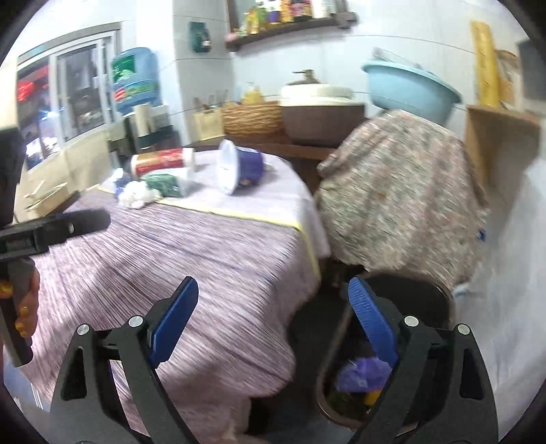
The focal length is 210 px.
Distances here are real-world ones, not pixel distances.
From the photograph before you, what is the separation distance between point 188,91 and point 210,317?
1.11 m

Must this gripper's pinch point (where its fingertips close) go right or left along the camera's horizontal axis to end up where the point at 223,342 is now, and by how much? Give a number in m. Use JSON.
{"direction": "left", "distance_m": 0.041}

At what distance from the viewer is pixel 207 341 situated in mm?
139

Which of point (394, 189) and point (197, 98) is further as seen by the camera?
point (197, 98)

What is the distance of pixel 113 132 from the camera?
0.88 m

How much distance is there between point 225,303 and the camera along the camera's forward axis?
0.17m

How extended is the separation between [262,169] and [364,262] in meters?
0.51

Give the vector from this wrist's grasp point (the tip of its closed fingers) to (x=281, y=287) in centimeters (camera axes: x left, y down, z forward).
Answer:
(-0.7, 2.9, 7.0)

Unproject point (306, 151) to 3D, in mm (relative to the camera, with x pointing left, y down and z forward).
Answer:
(-97, -202, 591)

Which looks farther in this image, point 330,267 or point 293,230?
point 330,267

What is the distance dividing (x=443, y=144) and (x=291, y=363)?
0.55 m

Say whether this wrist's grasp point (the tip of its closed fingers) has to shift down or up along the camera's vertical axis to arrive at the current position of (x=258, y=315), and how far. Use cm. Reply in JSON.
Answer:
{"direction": "down", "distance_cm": 4.3}

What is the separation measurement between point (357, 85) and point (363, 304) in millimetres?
994

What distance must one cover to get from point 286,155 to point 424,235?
47.7 centimetres

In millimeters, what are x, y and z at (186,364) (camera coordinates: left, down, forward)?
(66, 109, 123)

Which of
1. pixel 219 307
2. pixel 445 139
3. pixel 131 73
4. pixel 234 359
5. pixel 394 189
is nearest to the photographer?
pixel 234 359

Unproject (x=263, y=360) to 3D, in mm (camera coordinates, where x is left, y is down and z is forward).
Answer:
(9, 124, 156)

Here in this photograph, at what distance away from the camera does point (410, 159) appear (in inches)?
16.95

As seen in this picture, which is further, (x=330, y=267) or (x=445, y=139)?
(x=330, y=267)

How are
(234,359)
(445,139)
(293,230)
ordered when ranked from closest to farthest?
(234,359), (293,230), (445,139)

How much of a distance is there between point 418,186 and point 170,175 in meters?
0.57

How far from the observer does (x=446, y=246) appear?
0.46 metres

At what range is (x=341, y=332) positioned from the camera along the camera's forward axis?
0.28m

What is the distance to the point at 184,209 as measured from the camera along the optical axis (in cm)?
32.8

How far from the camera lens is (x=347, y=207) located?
1.935 ft

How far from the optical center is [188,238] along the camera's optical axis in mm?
256

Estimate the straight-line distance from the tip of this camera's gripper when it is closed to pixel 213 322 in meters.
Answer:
0.07
